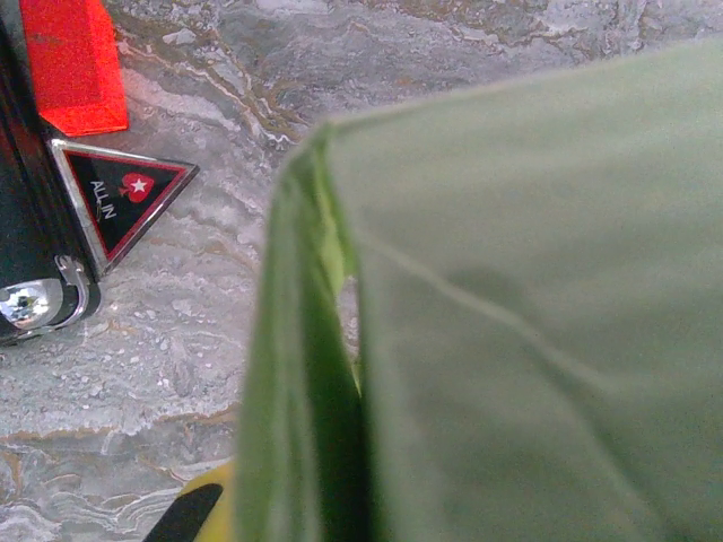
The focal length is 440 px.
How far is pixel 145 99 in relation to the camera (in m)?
0.230

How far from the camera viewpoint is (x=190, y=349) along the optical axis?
0.740 feet

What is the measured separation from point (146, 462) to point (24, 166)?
0.147 meters

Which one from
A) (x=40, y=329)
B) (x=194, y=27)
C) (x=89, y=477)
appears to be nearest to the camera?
(x=40, y=329)

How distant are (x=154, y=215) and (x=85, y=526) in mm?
156

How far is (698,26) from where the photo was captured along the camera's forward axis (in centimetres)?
28.5

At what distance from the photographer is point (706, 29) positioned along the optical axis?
0.939 feet

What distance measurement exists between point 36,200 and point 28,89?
2.81 inches

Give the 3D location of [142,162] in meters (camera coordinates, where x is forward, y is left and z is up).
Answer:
(0.221, 0.112, 0.055)

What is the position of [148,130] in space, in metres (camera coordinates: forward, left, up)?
(0.229, 0.114, 0.074)

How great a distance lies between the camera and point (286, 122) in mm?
240

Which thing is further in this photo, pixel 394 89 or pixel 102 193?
pixel 394 89

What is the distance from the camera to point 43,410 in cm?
21.3

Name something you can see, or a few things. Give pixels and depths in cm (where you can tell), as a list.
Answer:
- box (305, 373)
- triangular label (119, 198): 21.8 cm

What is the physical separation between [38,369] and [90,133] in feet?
0.391

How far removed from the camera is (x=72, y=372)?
0.710ft

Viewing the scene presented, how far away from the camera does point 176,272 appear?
0.744ft

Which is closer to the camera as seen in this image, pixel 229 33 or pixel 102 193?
pixel 102 193
